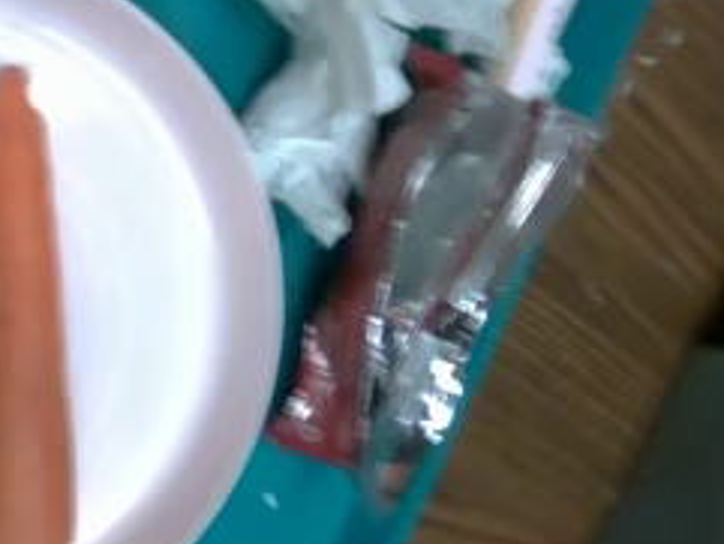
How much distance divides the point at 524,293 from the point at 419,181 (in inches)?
4.46

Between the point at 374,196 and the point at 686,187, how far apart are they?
0.18 meters

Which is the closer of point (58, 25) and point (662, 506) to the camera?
point (58, 25)

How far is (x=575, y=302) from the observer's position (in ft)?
1.25

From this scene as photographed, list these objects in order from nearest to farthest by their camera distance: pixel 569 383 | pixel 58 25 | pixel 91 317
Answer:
1. pixel 58 25
2. pixel 91 317
3. pixel 569 383

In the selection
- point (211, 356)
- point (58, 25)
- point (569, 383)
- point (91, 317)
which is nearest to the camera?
point (58, 25)

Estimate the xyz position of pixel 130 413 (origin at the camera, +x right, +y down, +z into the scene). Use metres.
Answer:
(-0.067, 0.041, 0.274)

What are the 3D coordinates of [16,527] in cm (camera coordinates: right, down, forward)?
(-8.9, 6.6, 23.7)

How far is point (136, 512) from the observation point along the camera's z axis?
0.28m

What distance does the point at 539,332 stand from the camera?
37.3 cm

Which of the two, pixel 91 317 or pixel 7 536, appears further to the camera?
pixel 91 317

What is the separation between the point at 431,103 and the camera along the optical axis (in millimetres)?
270

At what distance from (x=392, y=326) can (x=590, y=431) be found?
158mm

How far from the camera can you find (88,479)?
268 millimetres

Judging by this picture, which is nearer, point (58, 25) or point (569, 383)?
point (58, 25)

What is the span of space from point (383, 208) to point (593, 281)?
14.4 cm

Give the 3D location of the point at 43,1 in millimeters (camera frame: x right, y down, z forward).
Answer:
(-76, -65, 231)

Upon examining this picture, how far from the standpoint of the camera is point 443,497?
35.8 cm

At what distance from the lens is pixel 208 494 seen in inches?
10.98

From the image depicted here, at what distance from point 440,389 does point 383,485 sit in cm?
3.5

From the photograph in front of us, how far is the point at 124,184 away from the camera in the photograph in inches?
10.18

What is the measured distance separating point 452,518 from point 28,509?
0.17 metres

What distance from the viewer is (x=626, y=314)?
0.40 metres
